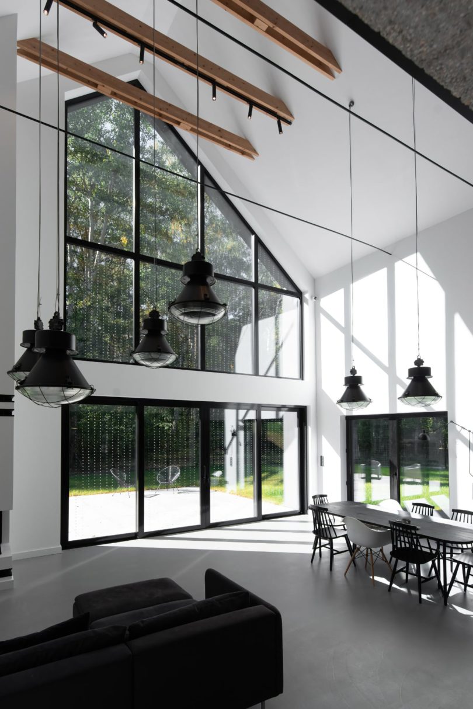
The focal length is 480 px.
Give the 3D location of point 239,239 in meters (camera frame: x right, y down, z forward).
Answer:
(0.05, -2.36, 9.93)

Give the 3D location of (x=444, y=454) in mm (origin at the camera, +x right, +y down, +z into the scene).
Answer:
(3336, 1610, 7789)

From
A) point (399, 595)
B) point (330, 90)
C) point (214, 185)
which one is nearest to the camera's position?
point (399, 595)

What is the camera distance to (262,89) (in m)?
7.55

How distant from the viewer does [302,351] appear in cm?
1056

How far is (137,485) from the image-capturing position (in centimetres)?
808

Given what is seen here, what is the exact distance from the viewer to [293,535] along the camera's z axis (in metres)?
8.23

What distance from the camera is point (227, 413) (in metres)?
9.32

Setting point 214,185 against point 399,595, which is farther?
point 214,185

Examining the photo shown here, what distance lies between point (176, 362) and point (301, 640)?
527 centimetres

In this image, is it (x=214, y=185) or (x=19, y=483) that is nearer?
(x=19, y=483)

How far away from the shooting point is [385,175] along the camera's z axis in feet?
24.6

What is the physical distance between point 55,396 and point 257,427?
7.00 meters

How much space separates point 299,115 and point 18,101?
4.16 m

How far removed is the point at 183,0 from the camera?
6.97 m

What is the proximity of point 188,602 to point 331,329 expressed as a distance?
715 cm

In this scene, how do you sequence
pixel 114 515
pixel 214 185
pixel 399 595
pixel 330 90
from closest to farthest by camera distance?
pixel 399 595 < pixel 330 90 < pixel 114 515 < pixel 214 185

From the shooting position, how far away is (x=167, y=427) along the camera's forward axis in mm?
8500

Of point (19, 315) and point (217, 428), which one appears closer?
point (19, 315)

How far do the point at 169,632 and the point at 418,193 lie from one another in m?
7.02

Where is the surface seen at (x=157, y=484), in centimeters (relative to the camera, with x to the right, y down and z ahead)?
(-135, 222, 830)

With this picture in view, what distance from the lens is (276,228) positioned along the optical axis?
33.3 feet

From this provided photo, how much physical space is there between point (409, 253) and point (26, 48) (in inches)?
260
